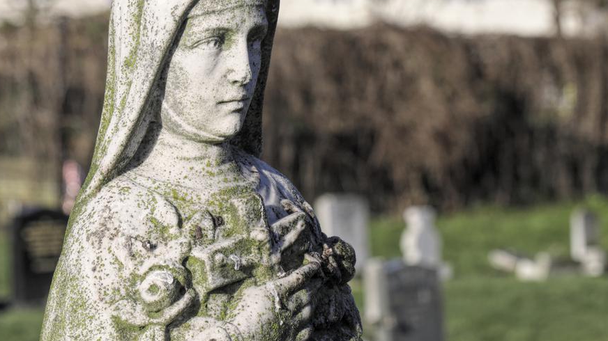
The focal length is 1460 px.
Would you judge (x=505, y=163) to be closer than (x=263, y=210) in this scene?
No

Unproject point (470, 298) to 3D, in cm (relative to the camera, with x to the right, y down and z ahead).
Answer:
(186, 143, 1629)

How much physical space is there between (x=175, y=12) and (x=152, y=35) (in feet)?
0.23

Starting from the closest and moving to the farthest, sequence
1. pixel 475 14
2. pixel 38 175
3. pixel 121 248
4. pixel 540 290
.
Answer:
pixel 121 248 < pixel 540 290 < pixel 38 175 < pixel 475 14

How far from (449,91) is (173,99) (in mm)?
23340

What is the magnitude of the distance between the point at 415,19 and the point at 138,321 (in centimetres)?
2931

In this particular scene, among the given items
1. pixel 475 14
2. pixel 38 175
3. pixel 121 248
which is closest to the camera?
pixel 121 248

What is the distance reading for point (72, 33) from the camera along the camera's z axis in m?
24.8

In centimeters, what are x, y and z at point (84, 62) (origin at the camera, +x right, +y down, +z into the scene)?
(-375, -183, 2497)

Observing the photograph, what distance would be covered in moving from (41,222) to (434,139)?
1084 cm

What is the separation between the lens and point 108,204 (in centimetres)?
306

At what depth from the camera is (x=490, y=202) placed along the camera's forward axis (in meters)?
27.2

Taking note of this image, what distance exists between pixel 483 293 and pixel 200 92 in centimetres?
1379

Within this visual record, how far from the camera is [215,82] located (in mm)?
3125

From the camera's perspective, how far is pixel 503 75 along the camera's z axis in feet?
89.3

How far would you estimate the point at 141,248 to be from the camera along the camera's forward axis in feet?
9.81

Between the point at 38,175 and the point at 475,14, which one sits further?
the point at 475,14

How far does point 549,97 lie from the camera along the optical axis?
28.1m

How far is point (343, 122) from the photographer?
2580 cm

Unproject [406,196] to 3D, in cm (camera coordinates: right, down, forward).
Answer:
(183, 47, 2622)

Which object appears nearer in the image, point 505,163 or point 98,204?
point 98,204

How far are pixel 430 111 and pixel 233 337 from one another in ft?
76.0

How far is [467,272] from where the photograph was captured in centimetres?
1942
